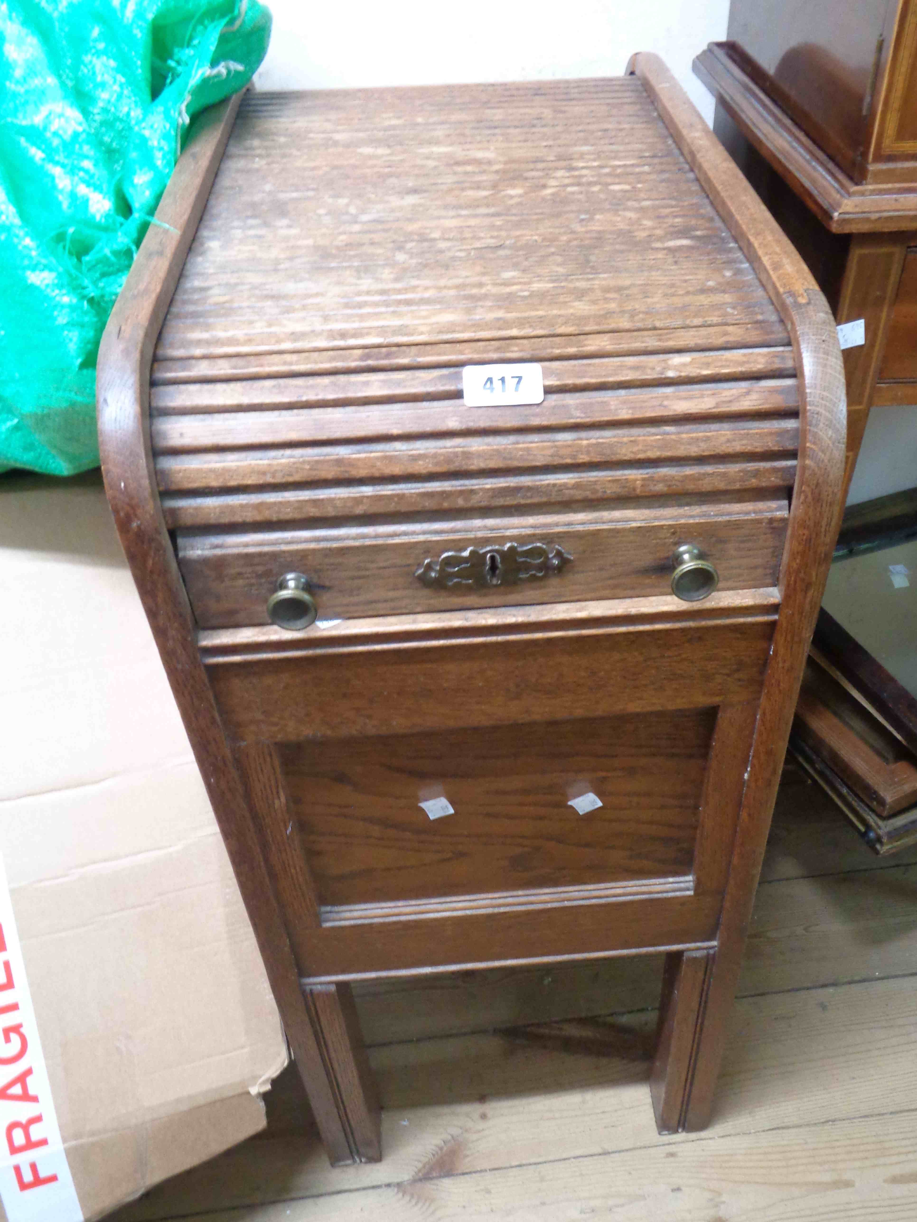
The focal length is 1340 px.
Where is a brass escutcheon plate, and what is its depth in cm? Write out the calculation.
Position in the image: (493, 566)
Edge pixels: (415, 576), (571, 556)
Apparent size = √((571 − 415)² + (576 − 556)²) = 157 px
Actual size ≈ 9.7 cm
Depth = focal length × actual size ÷ apparent size = 1340 × 9.7 ÷ 157 = 82.8 cm
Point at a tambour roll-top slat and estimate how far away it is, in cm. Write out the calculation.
Position in the image: (434, 298)
Edge pixels: (155, 357), (786, 342)
Apparent size = √((786 − 155)² + (357 − 342)²) = 631 px
Actual size ≈ 38.6 cm
Depth = focal length × actual size ÷ apparent size = 1340 × 38.6 ÷ 631 = 82.0 cm
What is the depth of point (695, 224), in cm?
92.5
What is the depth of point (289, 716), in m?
0.89
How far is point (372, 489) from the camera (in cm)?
79.7
